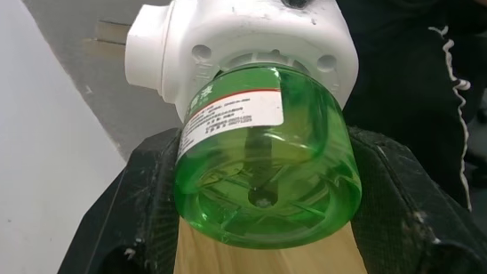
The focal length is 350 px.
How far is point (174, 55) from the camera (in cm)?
10.4
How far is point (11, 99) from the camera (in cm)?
35.6
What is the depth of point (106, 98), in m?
0.614
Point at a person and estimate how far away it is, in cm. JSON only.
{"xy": [481, 28], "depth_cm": 88.0}
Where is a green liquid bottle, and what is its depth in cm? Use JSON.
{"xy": [267, 161], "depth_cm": 6.9}
